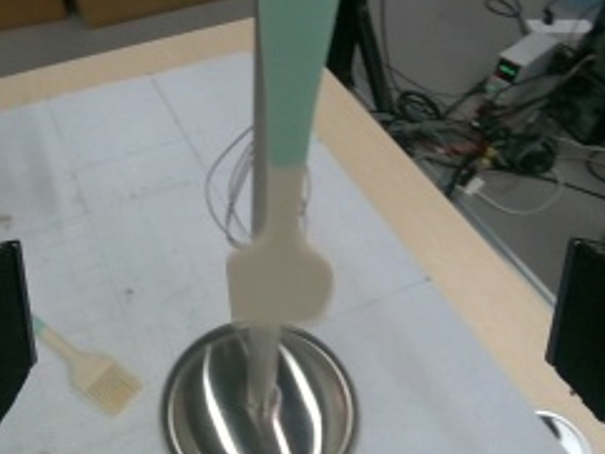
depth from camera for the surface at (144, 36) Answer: 184 cm
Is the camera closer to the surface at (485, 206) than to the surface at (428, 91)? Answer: yes
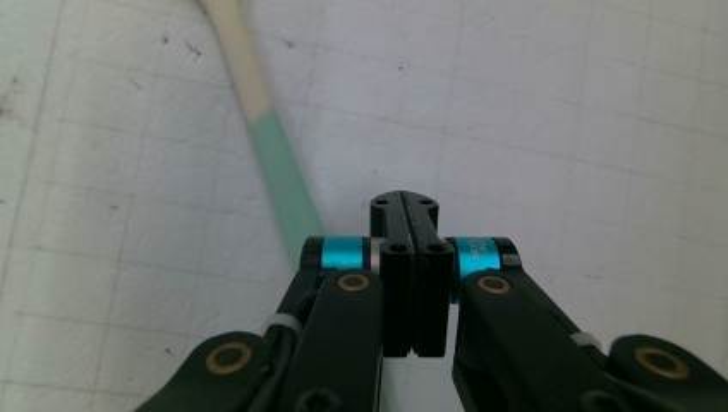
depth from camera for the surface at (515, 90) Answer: 13 cm
